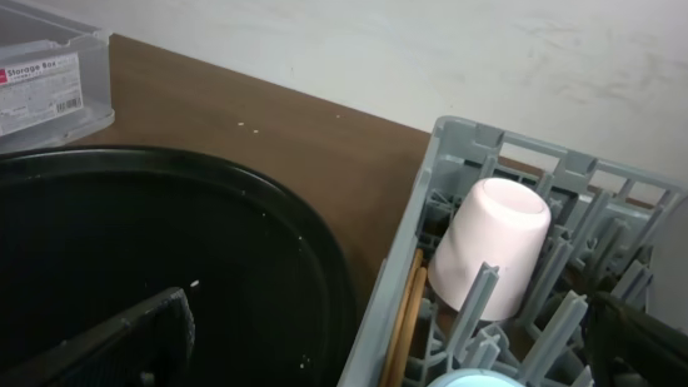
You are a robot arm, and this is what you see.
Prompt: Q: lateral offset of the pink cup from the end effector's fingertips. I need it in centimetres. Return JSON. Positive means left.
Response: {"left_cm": -7.4}

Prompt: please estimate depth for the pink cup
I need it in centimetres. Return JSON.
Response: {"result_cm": 26.9}

